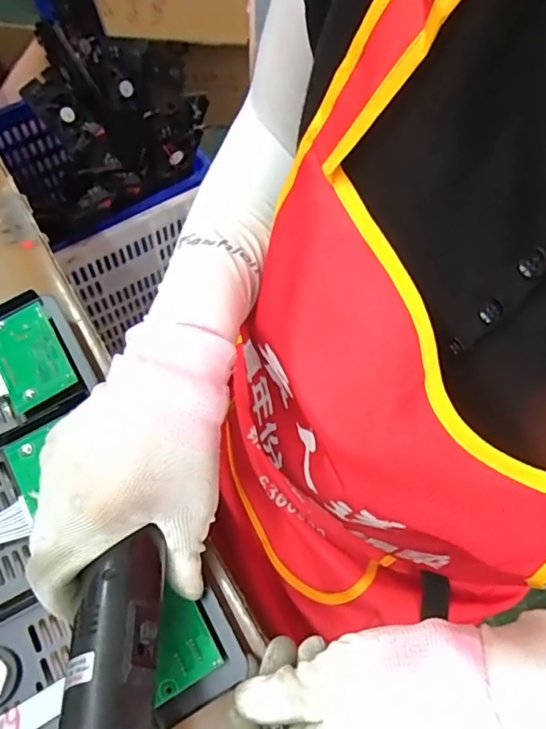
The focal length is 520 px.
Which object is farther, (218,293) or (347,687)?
(218,293)

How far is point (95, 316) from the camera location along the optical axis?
1165 millimetres

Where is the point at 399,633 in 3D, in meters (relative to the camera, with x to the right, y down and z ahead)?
(0.058, 0.125, 0.229)

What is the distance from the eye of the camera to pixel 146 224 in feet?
3.477

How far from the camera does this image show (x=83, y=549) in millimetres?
235

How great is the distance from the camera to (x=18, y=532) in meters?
0.307

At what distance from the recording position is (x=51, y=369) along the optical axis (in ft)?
1.149

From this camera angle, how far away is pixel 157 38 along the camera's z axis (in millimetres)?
1443

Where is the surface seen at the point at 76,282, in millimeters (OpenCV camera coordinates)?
(-390, -155, 1049)

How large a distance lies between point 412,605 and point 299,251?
31.2 cm

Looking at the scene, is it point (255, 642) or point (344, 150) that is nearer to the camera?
point (344, 150)

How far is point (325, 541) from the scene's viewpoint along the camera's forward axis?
44.5cm

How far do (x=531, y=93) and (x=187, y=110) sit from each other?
91.7cm

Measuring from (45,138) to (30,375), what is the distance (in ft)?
3.889

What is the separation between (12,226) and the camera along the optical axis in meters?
0.453

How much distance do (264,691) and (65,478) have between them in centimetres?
13.9

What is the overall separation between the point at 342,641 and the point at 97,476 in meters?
0.139

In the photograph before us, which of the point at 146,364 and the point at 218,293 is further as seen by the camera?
the point at 218,293

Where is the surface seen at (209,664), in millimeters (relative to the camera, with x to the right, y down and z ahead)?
(-33, 159, 262)

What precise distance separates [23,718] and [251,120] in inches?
14.49

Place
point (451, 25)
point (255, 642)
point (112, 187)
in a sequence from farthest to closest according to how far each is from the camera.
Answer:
point (112, 187)
point (255, 642)
point (451, 25)

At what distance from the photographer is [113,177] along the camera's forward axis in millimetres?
1004

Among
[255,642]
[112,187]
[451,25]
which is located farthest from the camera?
[112,187]
